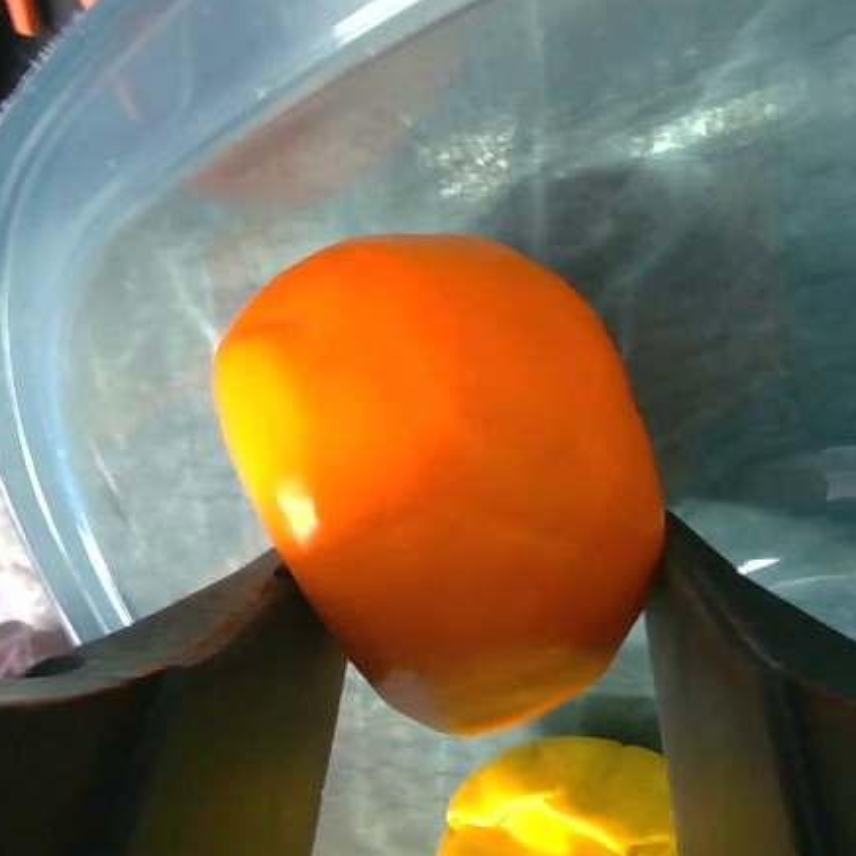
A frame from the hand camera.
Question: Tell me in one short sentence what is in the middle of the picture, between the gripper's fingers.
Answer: It is a smooth, shiny, rounded orange object that looks like a toy or a fruit or vegetable.

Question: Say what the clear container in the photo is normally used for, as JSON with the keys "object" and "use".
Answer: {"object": "clear container", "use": "holding or storing things"}

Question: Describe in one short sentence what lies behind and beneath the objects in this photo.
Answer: Behind and beneath them is a clear, shiny container with a greyish-green surface showing through it.

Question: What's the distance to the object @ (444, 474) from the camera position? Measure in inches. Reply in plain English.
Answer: Depth: 3.8 inches.

